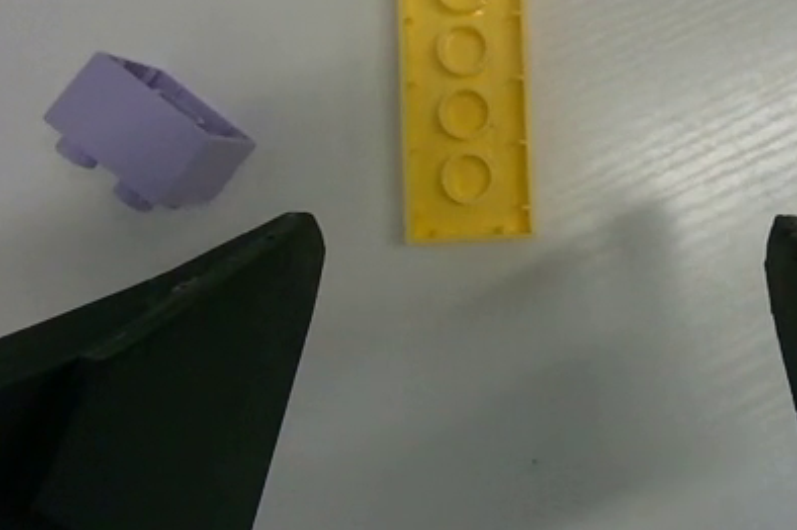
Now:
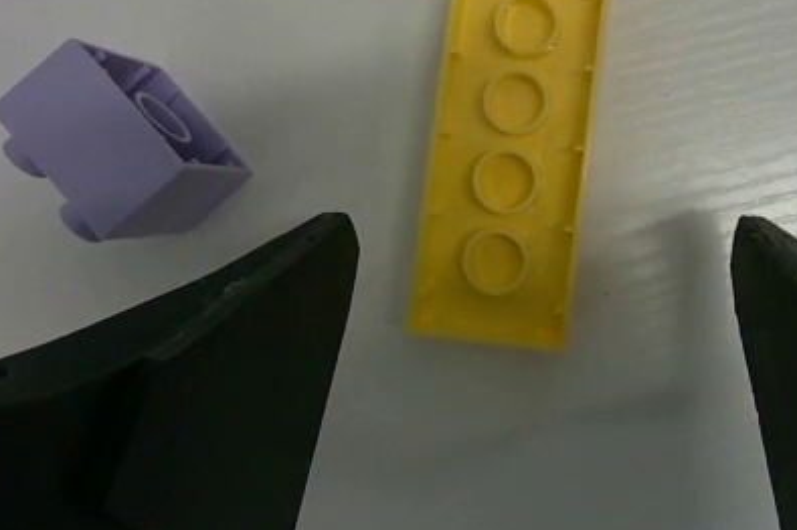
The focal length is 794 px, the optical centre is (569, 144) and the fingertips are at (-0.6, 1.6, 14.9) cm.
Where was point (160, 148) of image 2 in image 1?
[188, 127]
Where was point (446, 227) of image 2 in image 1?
[422, 157]
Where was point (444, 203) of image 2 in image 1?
[418, 136]
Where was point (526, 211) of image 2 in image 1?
[486, 135]
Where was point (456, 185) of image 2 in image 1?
[426, 120]
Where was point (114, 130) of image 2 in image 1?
[148, 118]
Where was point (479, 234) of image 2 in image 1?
[450, 159]
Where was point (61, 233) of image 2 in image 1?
[118, 206]
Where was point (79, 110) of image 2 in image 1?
[118, 106]
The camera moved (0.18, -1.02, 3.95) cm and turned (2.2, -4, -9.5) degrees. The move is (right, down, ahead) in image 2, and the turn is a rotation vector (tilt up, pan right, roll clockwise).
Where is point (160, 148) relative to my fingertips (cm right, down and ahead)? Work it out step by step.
Match in image 1: (188, 127)
Lens distortion: small
Corrected for the turn = (188, 127) rotated by (-2.2, 4, 9.5) degrees = (260, 101)
Disparity in x = 260 - 160 = 100 px
Pixels from centre = 260 - 569 = -309 px
Depth = (focal length * move right - pixels from centre * move ahead) / disparity = (794 * 0.18 - (-309) * 3.95) / 100 = (142.92 - (-1220.55)) / 100 = 1363.47 / 100 = 13.6 cm
Right of the camera = (x - centre x) * depth / focal length = (160 - 569) * 13.6 / 794 = -7.0 cm
Down from the camera = (y - centre y) * depth / focal length = (148 - 144) * 13.6 / 794 = 0.1 cm
From the fingertips = (right, down, depth) - fingertips = (-7.0, 0.1, 13.6) - (-0.6, 1.6, 14.9) = (-6.4, -1.5, -1.3) cm
Between the fingers? no
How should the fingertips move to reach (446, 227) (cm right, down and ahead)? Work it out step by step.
Match in image 1: (422, 157)
Lens distortion: small
Corrected for the turn = (422, 157) rotated by (-2.2, 4, 9.5) degrees = (476, 167)
Disparity in y = 167 - 227 = -60 px
Pixels from centre = 167 - 144 = 23 px
Depth = (focal length * move down - pixels from centre * move ahead) / disparity = (794 * (-1.02) - 23 * 3.95) / (-60) = (-809.88 - 90.85) / (-60) = -900.73 / (-60) = 15.0 cm
Right of the camera = (x - centre x) * depth / focal length = (446 - 569) * 15.0 / 794 = -2.3 cm
Down from the camera = (y - centre y) * depth / focal length = (227 - 144) * 15.0 / 794 = 1.6 cm
From the fingertips = (right, down, depth) - fingertips = (-2.3, 1.6, 15.0) - (-0.6, 1.6, 14.9) = (-1.7, 0.0, 0.1) cm
Between the fingers? yes
